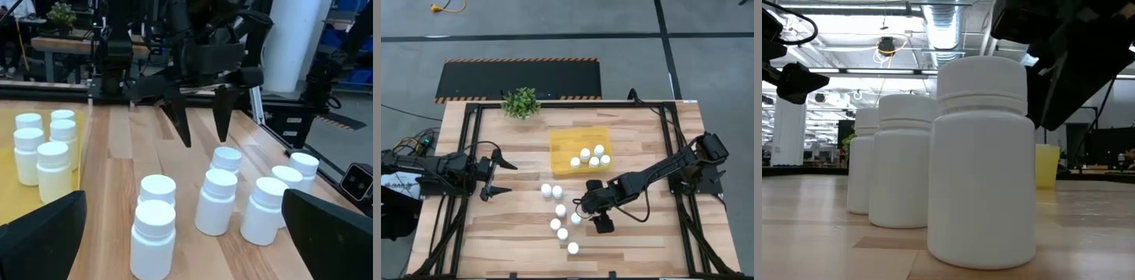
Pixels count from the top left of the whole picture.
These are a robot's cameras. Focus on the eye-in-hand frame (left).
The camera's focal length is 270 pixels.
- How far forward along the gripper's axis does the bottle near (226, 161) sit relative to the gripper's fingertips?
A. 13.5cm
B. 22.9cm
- B
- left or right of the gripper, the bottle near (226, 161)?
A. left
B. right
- B
